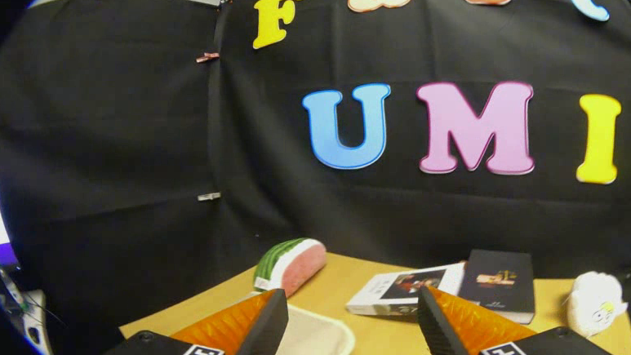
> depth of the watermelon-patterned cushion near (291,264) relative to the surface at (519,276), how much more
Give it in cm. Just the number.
25.8
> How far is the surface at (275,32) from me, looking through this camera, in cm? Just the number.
99.9
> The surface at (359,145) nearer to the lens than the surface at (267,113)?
Yes
